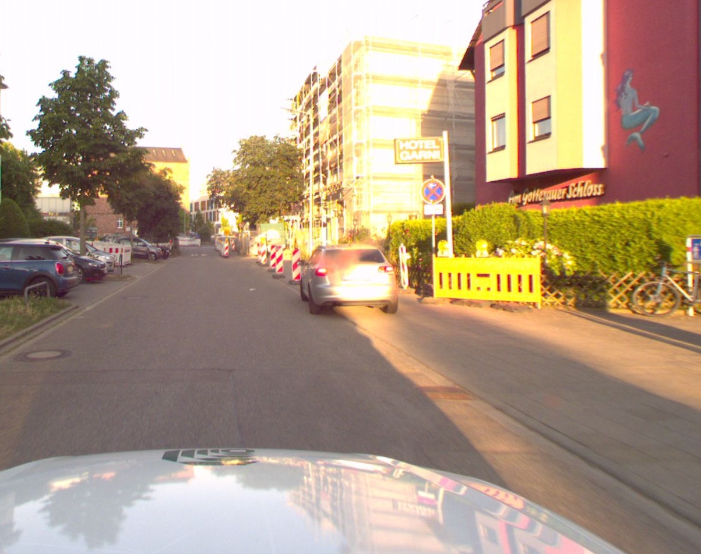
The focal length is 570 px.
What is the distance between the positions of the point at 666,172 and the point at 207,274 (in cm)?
1619

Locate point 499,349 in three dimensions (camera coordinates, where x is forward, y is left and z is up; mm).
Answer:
(8840, -1927, -967)

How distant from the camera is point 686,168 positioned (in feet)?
58.4

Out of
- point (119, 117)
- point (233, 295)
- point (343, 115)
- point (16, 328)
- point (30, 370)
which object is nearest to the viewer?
point (30, 370)

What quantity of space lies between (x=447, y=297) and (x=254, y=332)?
18.9ft

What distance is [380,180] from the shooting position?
36.6 meters

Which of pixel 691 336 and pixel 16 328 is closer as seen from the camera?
pixel 16 328

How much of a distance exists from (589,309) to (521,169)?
10723mm

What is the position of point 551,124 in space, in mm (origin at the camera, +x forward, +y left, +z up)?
(21203, -6384, 5130)

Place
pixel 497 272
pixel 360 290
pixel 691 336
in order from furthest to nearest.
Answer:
pixel 497 272 → pixel 360 290 → pixel 691 336

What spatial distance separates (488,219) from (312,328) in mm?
7505

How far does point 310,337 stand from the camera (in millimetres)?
9363

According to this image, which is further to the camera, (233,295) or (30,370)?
(233,295)

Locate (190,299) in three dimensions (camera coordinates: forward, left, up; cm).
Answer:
(1423, 417, -60)

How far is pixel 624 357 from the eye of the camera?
834 cm

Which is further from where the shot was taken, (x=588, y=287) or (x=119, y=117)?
(x=119, y=117)

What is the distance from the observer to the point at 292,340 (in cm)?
891

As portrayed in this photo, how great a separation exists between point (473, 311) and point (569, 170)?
32.8ft

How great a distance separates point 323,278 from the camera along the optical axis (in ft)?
37.0

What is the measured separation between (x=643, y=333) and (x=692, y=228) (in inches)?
161

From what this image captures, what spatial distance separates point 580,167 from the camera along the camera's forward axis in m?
20.2

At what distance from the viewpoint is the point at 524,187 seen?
24678 mm

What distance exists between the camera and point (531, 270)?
13165 millimetres
